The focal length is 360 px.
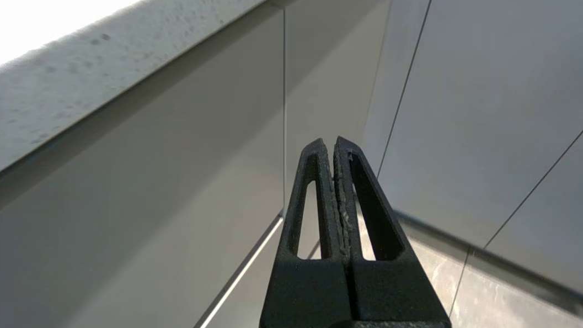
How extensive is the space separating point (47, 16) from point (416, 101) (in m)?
0.678

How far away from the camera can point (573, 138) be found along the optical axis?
0.621 meters

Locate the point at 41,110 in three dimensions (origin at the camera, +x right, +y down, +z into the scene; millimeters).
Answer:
(-111, -24, 158)

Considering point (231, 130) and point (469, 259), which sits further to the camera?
point (469, 259)

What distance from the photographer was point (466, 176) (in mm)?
793

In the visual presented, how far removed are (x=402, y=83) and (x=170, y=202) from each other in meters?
0.565

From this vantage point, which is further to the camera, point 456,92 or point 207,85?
point 456,92

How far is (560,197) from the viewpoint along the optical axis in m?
0.711

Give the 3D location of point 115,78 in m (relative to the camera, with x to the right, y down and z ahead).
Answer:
(-0.091, -0.044, 0.185)

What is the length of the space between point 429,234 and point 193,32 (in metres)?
0.948

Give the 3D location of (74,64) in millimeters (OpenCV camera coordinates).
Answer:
(-99, -45, 164)

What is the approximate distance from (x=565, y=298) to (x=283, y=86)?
0.981 meters

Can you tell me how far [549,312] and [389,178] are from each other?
525mm

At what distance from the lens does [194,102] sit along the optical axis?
0.273m

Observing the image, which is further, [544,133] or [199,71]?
[544,133]

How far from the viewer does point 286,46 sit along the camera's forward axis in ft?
1.177

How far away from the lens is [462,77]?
0.648 m

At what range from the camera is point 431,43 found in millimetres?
637

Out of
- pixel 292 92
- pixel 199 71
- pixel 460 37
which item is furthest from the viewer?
pixel 460 37

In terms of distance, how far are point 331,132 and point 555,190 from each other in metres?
0.490

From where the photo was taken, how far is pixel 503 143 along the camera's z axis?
69.7 centimetres

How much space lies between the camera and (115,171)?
233 mm

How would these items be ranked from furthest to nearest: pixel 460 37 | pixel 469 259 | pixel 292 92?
pixel 469 259 → pixel 460 37 → pixel 292 92
